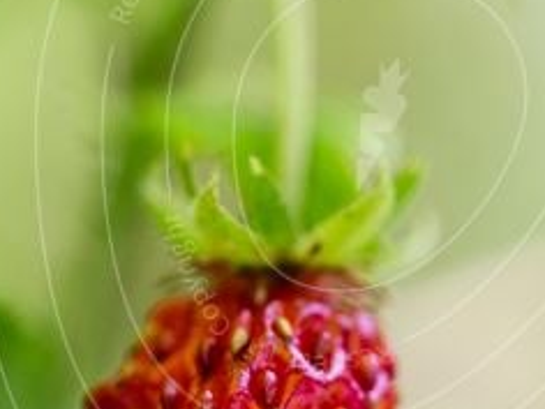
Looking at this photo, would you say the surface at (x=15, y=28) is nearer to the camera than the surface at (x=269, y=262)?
no
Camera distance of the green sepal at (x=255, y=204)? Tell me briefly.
10.8 centimetres.
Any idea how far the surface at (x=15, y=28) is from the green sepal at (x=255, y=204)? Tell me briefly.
roughly 2.7 centimetres
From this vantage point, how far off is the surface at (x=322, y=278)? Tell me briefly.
Looks like 11.0 centimetres.
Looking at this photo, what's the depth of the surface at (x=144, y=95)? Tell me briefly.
Depth: 11.6 centimetres.
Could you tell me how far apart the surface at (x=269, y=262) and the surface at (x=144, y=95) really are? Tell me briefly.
approx 1.1 centimetres
